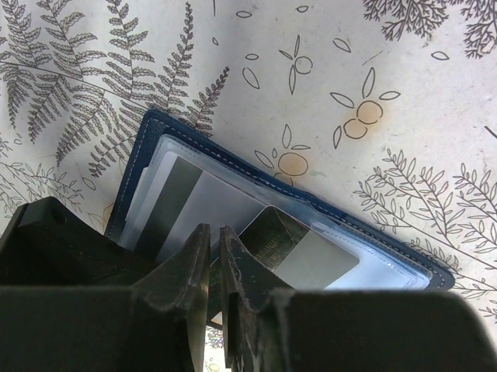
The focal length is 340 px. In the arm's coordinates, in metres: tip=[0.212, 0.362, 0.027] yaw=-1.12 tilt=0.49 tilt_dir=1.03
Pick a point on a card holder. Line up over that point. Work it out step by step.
Card holder: pixel (337, 225)
Going straight down, the gripper lands at: (224, 212)
Error right in the picture ≈ 0.052 m
Error up in the picture ≈ 0.000 m
Picture right, in the arm's axes = (cos(yaw), sin(yaw)) = (cos(-1.12), sin(-1.12)) = (0.436, -0.900)
Picture up, in the arm's axes = (-sin(yaw), cos(yaw)) = (0.900, 0.436)
Move = error right × picture right + error up × picture up = 0.052 × (0.436, -0.900) + 0.000 × (0.900, 0.436) = (0.023, -0.047) m
Target = tip + move = (0.212, 0.362) + (0.023, -0.047) = (0.235, 0.315) m
Distance to move = √(0.023² + (-0.047)²) = 0.052 m
Lined up before the move (within 0.02 m)? 0.052 ≥ 0.02, so no
